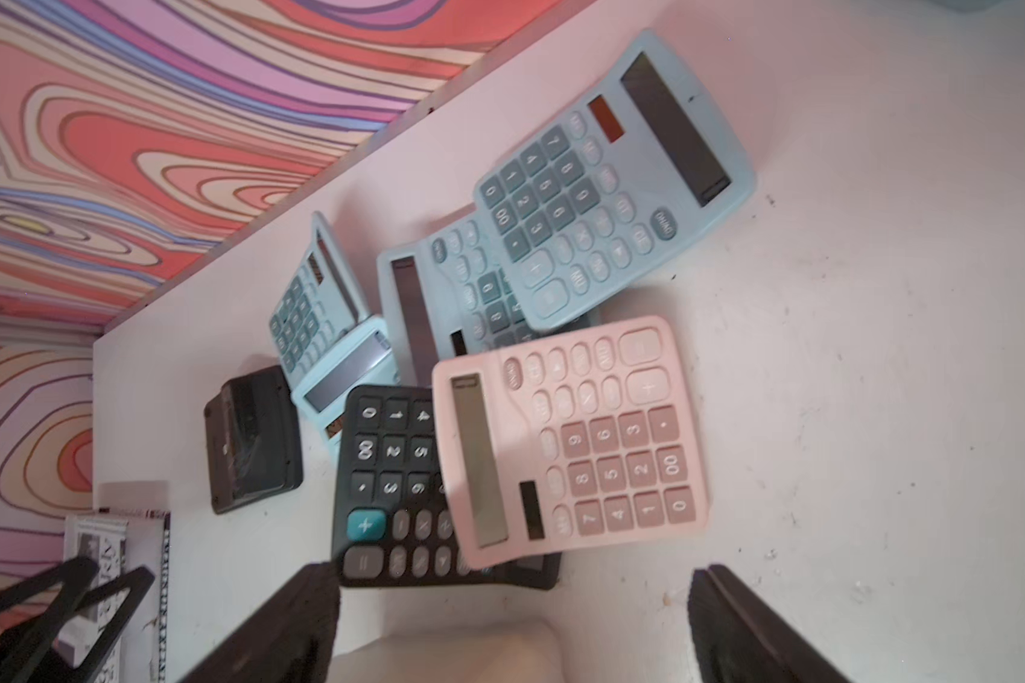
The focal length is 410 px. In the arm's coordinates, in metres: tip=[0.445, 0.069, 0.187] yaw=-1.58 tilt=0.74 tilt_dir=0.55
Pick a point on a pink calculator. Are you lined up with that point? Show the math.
Pink calculator: pixel (567, 440)
Where the gripper would land if lowered straight down: (641, 491)
Gap right in the picture ≈ -0.039 m
Gap up in the picture ≈ 0.026 m
Picture right, in the arm's axes = (cos(yaw), sin(yaw)) = (cos(-1.58), sin(-1.58)) = (-0.009, -1.000)
Picture up, in the arm's axes = (-sin(yaw), cos(yaw)) = (1.000, -0.009)
Move = gap right · picture right + gap up · picture up = -0.039 · (-0.009, -1.000) + 0.026 · (1.000, -0.009) = (0.026, 0.039) m
New position = tip + move = (0.445, 0.069) + (0.026, 0.039) = (0.471, 0.108) m
Distance to move = √(0.026² + 0.039²) = 0.047 m
Lined up (within 0.02 m)? 0.047 ≥ 0.02, so no
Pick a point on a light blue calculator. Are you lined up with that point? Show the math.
Light blue calculator: pixel (627, 176)
Where the gripper would land if lowered straight down: (641, 491)
Gap right in the picture ≈ 0.000 m
Gap up in the picture ≈ 0.173 m
Picture right, in the arm's axes = (cos(yaw), sin(yaw)) = (cos(-1.58), sin(-1.58)) = (-0.009, -1.000)
Picture up, in the arm's axes = (-sin(yaw), cos(yaw)) = (1.000, -0.009)
Move = gap right · picture right + gap up · picture up = 0.000 · (-0.009, -1.000) + 0.173 · (1.000, -0.009) = (0.173, -0.002) m
New position = tip + move = (0.445, 0.069) + (0.173, -0.002) = (0.618, 0.067) m
Distance to move = √(0.173² + (-0.002)²) = 0.173 m
Lined up (within 0.02 m)? 0.173 ≥ 0.02, so no
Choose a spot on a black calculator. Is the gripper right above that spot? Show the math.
Black calculator: pixel (394, 538)
Where the gripper would land if lowered straight down: (641, 491)
Gap right in the picture ≈ -0.147 m
Gap up in the picture ≈ -0.032 m
Picture right, in the arm's axes = (cos(yaw), sin(yaw)) = (cos(-1.58), sin(-1.58)) = (-0.009, -1.000)
Picture up, in the arm's axes = (-sin(yaw), cos(yaw)) = (1.000, -0.009)
Move = gap right · picture right + gap up · picture up = -0.147 · (-0.009, -1.000) + (-0.032) · (1.000, -0.009) = (-0.031, 0.147) m
New position = tip + move = (0.445, 0.069) + (-0.031, 0.147) = (0.414, 0.216) m
Distance to move = √((-0.031)² + 0.147²) = 0.150 m
Lined up (within 0.02 m)? 0.150 ≥ 0.02, so no
